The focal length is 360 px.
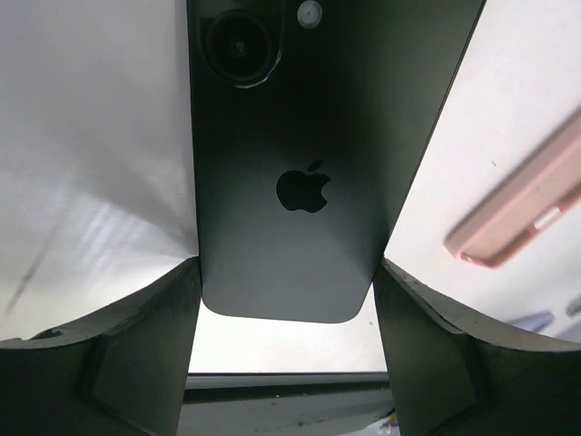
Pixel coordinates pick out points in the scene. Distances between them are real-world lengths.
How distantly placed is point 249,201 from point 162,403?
6.5 cm

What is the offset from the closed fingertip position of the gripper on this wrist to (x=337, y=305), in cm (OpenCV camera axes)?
(2.1, 1.9, 0.8)

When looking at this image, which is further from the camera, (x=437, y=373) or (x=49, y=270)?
(x=49, y=270)

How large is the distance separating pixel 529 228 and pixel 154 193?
0.26m

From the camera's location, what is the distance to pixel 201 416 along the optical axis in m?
0.28

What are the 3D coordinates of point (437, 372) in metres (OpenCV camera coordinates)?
(0.034, 0.035, 0.083)

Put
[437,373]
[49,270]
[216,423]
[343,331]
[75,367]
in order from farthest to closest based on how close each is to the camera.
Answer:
[216,423]
[343,331]
[49,270]
[437,373]
[75,367]

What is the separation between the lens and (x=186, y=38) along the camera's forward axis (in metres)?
0.09

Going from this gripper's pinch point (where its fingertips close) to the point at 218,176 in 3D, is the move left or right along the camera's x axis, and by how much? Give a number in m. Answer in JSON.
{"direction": "left", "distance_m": 0.022}

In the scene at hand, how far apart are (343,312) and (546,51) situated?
5.49 inches

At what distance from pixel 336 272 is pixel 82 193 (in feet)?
0.31

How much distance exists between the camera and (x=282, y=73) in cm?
9.0

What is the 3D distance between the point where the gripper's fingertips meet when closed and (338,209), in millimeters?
40

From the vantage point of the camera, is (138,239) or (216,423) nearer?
(138,239)

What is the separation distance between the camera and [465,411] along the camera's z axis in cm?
6.9

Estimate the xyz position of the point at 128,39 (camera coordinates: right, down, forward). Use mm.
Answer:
(-41, -46, 89)

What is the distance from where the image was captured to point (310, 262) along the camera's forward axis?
5.44 inches

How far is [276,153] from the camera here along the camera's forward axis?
0.350ft

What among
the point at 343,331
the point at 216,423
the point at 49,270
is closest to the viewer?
the point at 49,270

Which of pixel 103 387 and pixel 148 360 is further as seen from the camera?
pixel 148 360

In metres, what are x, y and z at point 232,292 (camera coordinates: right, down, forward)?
(-0.025, 0.029, 0.150)

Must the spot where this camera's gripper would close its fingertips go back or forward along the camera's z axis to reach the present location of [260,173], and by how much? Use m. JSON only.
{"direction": "back", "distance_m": 0.038}

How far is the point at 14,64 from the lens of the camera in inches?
3.28

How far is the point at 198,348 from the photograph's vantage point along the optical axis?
208 millimetres

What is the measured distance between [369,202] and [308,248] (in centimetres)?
2.9

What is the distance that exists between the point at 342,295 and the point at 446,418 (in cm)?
7.6

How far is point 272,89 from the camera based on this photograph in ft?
0.30
